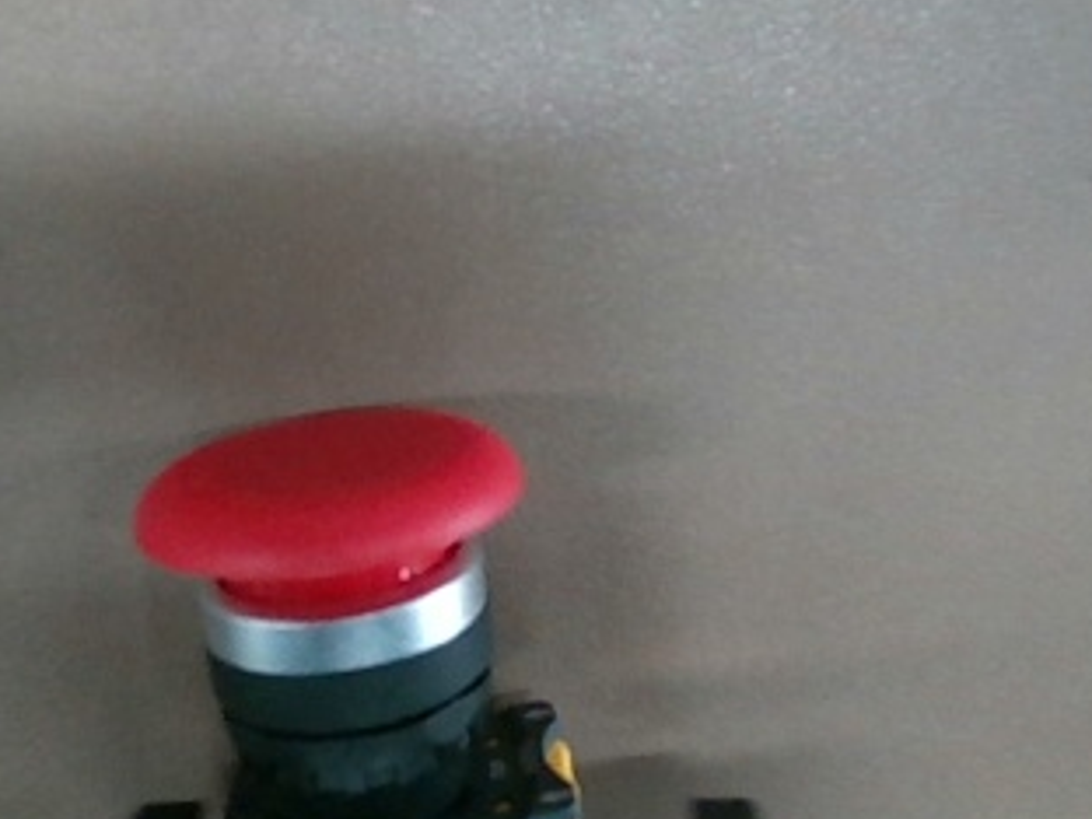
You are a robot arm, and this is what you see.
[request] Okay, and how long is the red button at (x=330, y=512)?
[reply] ~3.9 centimeters.
